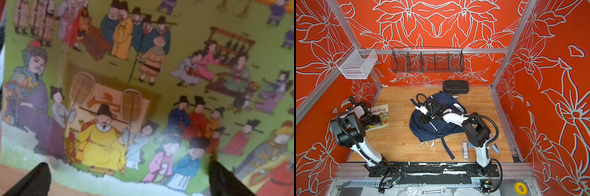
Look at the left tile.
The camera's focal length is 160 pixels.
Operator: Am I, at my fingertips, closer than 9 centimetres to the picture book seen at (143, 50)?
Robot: yes
